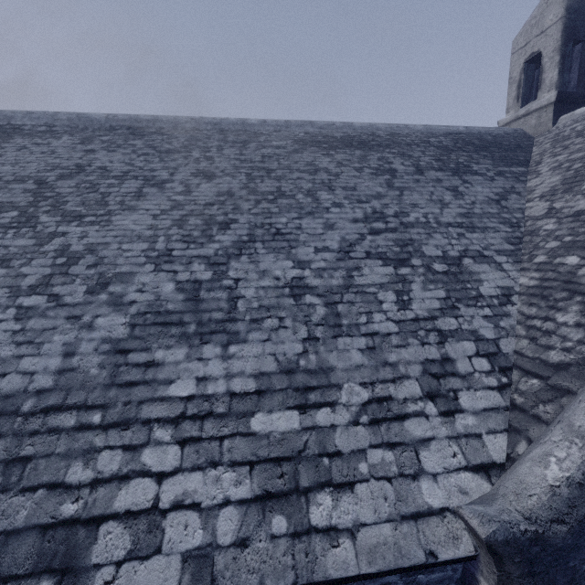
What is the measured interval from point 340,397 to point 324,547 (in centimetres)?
138

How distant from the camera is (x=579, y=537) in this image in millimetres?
2551

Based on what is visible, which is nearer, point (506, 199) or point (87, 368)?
point (87, 368)

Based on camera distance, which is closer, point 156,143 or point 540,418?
point 540,418

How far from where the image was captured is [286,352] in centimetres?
380

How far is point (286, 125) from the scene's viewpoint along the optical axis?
26.3 ft

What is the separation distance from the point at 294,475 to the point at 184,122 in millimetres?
8395

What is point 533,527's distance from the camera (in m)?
2.46

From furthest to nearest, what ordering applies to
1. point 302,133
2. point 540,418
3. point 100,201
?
1. point 302,133
2. point 100,201
3. point 540,418

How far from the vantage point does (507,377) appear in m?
3.85

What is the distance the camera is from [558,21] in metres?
8.05

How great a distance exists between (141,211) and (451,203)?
20.3ft

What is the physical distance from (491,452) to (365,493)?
5.06 feet

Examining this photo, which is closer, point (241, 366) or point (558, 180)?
point (241, 366)

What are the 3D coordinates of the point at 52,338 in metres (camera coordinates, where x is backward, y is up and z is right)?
(-3.64, -0.58, -2.99)

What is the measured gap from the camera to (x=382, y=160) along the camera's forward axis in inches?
283

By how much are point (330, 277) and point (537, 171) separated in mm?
6379

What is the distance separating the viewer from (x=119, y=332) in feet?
12.4

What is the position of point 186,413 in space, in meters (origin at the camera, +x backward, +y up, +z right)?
(-3.25, -1.34, -1.17)

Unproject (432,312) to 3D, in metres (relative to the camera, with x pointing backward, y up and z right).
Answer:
(-4.40, -0.30, 2.11)

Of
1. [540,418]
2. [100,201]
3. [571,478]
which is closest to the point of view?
[571,478]

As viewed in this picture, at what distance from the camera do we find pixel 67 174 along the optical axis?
234 inches

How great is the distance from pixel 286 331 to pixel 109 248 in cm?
315
